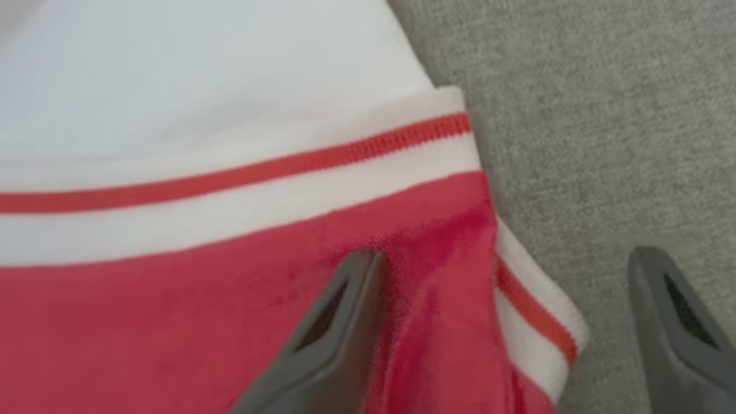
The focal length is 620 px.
Judging by eye, the point at (213, 236) is 13.0 cm from the camera.
From where the picture was taken, the garment at (39, 356) is about 13.7 cm away.
The camera sees the point at (184, 33) at a depth of 15.2 cm.
From the viewpoint of this photo, the point at (188, 409) is 12.3 cm away.
The distance from the camera to the point at (312, 113) is 13.6 cm.
